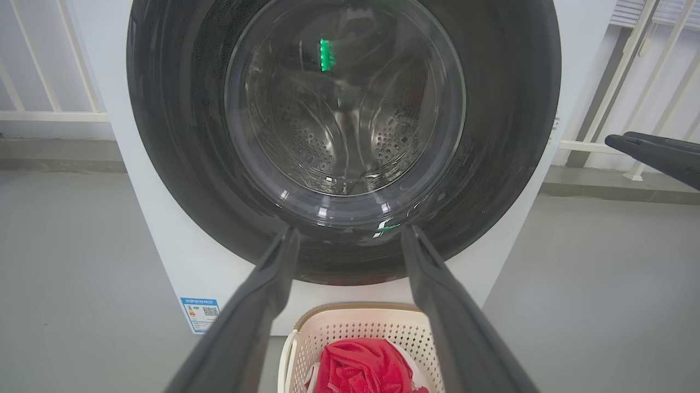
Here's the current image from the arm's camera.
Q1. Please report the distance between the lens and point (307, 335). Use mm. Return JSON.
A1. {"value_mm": 499}

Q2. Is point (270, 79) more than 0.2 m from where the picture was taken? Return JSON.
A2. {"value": true}

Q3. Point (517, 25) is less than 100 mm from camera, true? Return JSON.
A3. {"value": false}

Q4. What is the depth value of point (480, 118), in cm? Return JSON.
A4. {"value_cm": 32.9}

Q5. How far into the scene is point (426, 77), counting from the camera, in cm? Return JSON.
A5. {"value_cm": 33.1}

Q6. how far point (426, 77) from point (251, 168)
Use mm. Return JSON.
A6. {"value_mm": 275}

